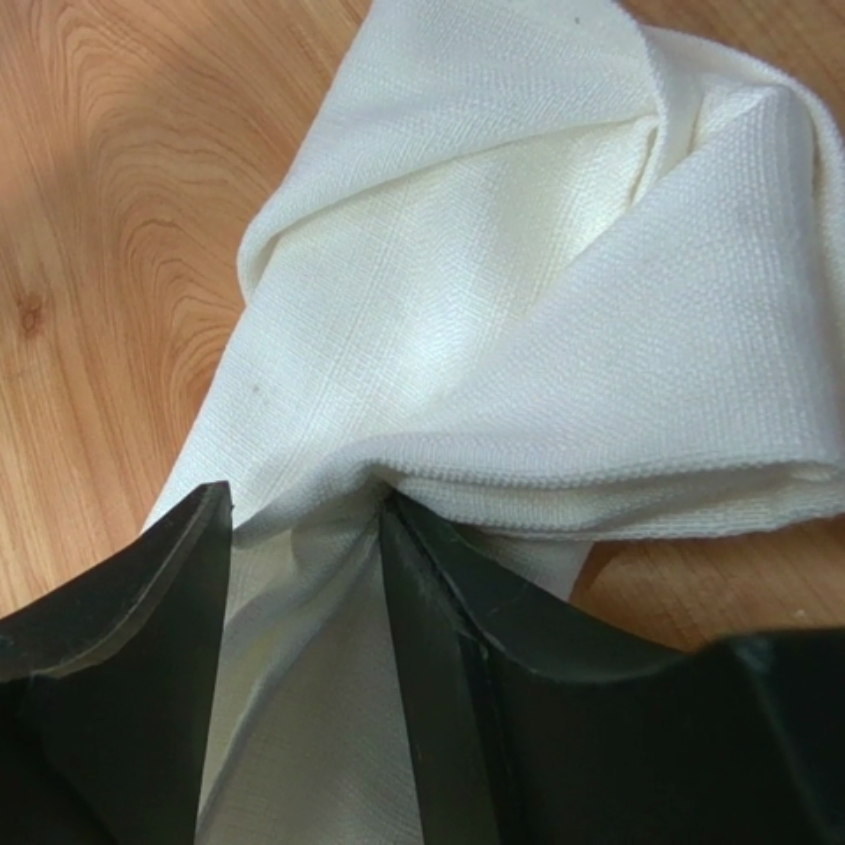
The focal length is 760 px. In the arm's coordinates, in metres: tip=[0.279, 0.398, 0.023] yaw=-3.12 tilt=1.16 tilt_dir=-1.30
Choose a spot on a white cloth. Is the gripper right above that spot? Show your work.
White cloth: at (550, 344)
Going straight down, the gripper lands at: (311, 506)
Gap right in the image ≈ 0.050 m
Gap up in the image ≈ 0.023 m
Image right, in the arm's axes = (cos(yaw), sin(yaw)) = (cos(-3.12), sin(-3.12)) = (-1.000, -0.022)
Image up, in the arm's axes = (-sin(yaw), cos(yaw)) = (0.022, -1.000)
Move = gap right × image right + gap up × image up = 0.050 × (-1.000, -0.022) + 0.023 × (0.022, -1.000) = (-0.049, -0.024) m
Target = tip + move = (0.279, 0.398) + (-0.049, -0.024) = (0.230, 0.374) m
Distance to move = √((-0.049)² + (-0.024)²) = 0.055 m
Lined up (within 0.02 m)? 0.055 ≥ 0.02, so no
